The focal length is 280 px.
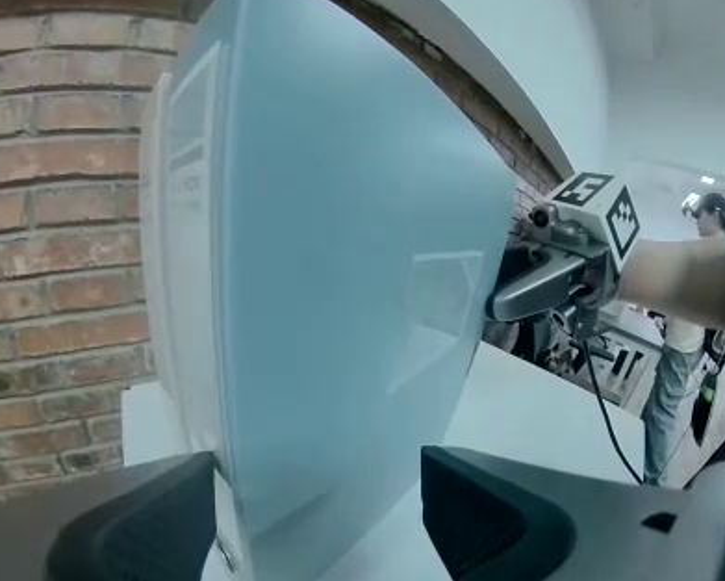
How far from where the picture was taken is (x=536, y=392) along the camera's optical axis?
0.428 meters

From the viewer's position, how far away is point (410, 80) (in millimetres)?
79

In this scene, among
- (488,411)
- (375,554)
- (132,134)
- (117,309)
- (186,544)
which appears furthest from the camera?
(488,411)

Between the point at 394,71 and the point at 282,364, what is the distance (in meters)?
0.089

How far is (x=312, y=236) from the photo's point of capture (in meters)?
0.067

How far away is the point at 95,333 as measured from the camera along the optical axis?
11.06 inches

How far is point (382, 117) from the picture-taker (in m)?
0.074

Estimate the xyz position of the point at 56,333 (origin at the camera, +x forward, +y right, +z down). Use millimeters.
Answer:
(241, -407, 49)

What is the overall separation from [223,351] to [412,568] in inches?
10.79

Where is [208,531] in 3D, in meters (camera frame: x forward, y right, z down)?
(0.058, -0.044, 0.073)

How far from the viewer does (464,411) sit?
42.0cm

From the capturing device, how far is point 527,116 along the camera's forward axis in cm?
77.8

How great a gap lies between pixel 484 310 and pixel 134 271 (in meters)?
0.418

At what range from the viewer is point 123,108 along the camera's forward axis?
246mm

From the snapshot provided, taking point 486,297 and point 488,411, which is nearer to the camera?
point 486,297

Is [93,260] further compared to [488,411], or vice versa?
[488,411]

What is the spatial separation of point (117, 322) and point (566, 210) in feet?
1.825

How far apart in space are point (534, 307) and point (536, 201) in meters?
1.324

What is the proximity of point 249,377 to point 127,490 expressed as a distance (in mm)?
39

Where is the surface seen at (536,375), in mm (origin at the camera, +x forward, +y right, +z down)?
(469, 321, 148)

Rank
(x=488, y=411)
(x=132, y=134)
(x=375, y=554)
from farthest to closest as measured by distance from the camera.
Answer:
1. (x=488, y=411)
2. (x=132, y=134)
3. (x=375, y=554)

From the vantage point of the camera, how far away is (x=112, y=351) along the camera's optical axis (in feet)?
0.989

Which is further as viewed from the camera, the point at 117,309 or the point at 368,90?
the point at 117,309
